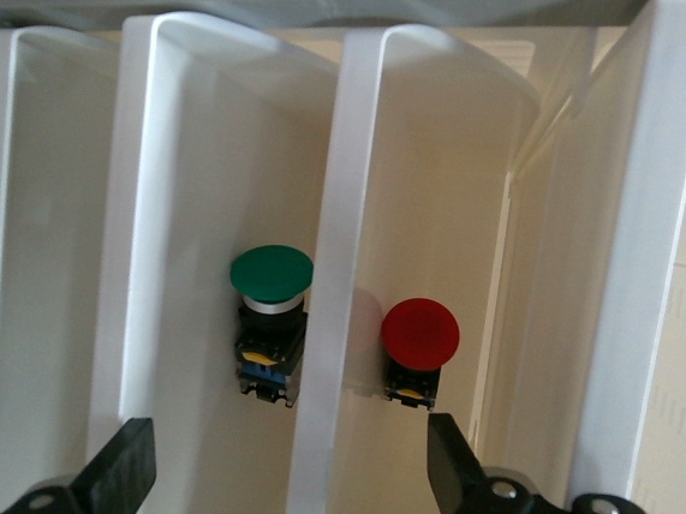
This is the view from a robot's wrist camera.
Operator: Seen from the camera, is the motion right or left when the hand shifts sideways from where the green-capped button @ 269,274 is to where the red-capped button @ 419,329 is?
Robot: Right
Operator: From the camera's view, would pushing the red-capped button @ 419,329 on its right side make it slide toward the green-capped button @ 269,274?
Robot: Yes
